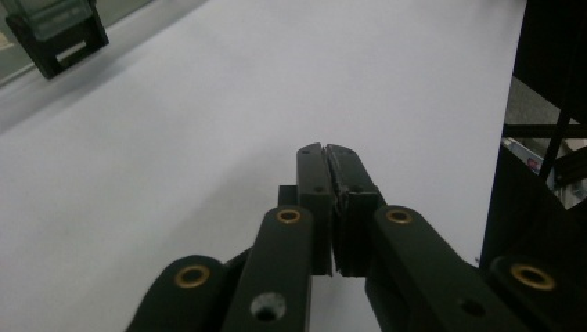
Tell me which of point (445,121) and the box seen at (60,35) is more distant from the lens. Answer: point (445,121)
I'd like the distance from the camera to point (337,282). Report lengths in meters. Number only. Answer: 0.117
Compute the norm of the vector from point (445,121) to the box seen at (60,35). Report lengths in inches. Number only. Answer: 7.2
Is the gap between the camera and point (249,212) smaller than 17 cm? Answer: yes
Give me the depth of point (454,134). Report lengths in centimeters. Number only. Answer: 16.9
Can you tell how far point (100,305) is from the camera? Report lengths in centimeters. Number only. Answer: 9.0
